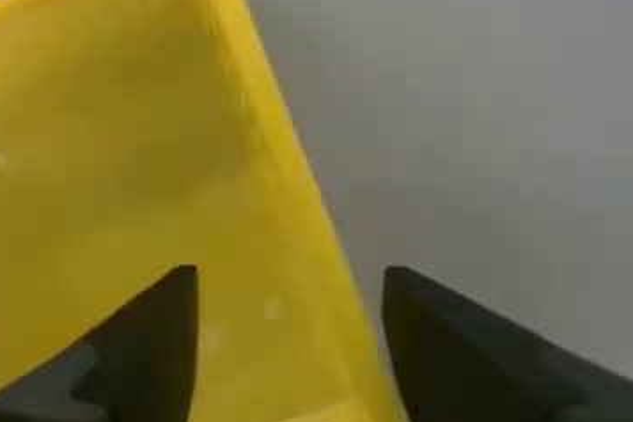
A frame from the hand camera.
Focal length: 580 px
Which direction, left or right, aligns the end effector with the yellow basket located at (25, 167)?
Left for the yellow basket located at (25, 167).

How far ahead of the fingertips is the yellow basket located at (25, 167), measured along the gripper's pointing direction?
5.0 cm along the approach axis.

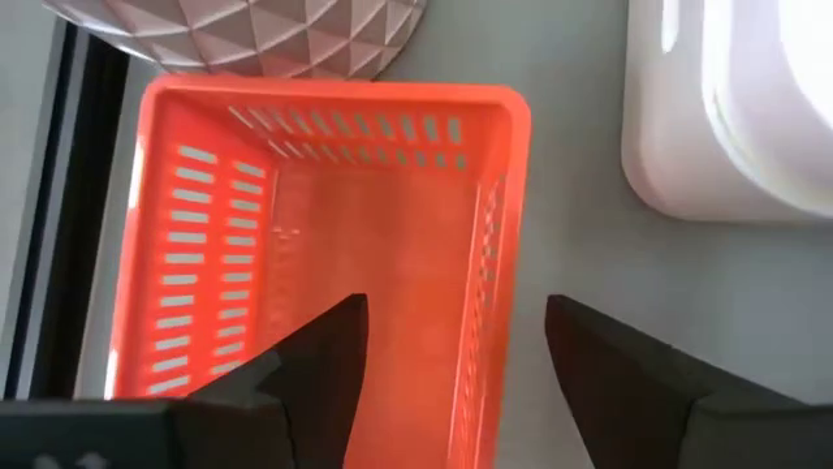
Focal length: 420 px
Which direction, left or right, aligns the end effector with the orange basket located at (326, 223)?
Left for the orange basket.

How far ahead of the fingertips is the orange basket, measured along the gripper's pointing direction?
6.9 cm along the approach axis.

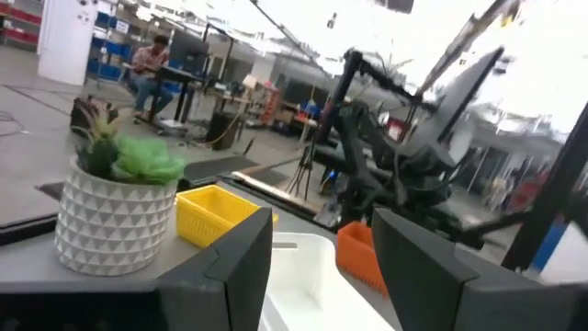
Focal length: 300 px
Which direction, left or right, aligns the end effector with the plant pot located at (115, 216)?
Left for the plant pot located at (115, 216).

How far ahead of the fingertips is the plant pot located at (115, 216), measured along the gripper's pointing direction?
21.4 cm along the approach axis.

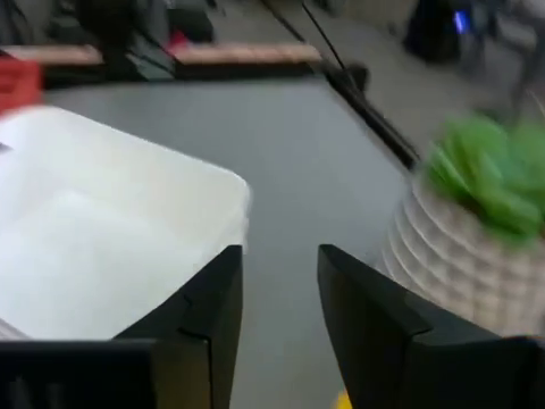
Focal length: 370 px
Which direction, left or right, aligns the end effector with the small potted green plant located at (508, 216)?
Right for the small potted green plant located at (508, 216).

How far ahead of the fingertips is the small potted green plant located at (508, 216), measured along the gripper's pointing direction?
10.0 cm along the approach axis.

